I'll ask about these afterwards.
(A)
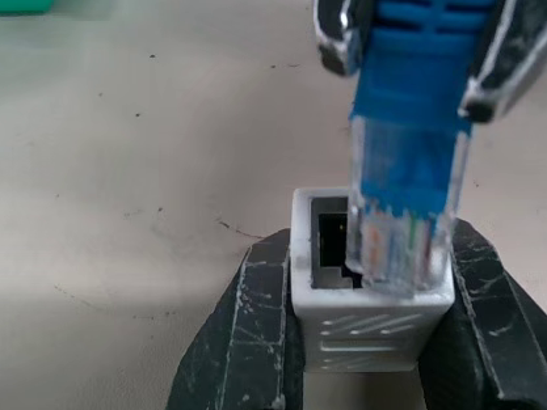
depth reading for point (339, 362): 8.4 centimetres.
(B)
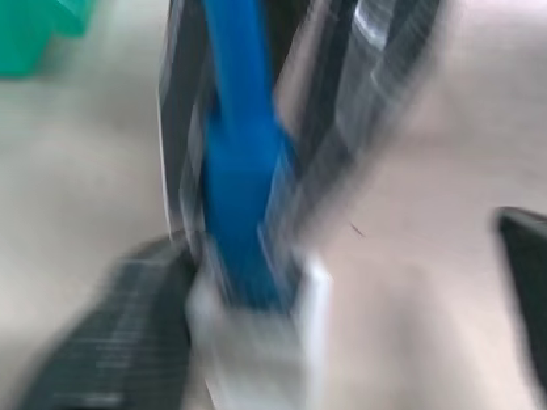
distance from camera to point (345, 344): 11.2 centimetres.
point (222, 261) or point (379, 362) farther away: Point (379, 362).
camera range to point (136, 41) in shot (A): 14.9 centimetres.
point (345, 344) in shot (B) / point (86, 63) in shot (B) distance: 13.3 centimetres.
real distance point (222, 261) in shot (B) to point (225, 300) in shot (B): 0.9 centimetres.
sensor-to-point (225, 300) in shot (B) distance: 8.8 centimetres.
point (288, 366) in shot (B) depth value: 9.2 centimetres.
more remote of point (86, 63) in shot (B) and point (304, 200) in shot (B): Point (86, 63) in shot (B).
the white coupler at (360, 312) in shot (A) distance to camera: 7.0 centimetres.
